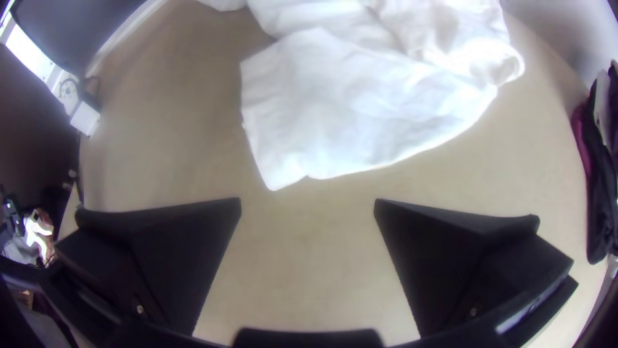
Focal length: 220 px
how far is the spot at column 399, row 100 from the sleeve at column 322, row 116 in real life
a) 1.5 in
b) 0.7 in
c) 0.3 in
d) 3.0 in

d

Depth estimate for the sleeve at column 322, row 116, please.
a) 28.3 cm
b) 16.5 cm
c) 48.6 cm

b

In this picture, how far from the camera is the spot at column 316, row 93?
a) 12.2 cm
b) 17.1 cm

b

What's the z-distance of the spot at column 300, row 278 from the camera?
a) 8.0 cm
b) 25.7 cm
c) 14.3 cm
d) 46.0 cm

c

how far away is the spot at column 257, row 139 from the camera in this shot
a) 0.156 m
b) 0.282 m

a

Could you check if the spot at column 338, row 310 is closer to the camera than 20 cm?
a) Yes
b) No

a

